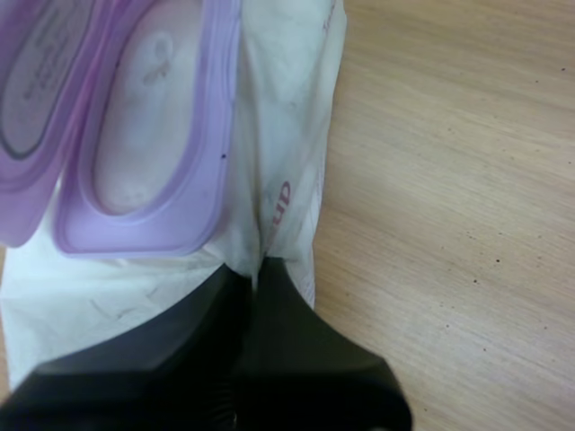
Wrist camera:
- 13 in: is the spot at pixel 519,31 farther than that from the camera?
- Nope
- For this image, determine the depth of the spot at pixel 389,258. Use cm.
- 15.3 cm
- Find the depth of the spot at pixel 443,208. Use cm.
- 15.8 cm
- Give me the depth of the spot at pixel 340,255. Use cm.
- 15.4 cm
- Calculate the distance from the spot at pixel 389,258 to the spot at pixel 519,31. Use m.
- 0.146 m
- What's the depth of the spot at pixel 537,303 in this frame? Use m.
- 0.143 m
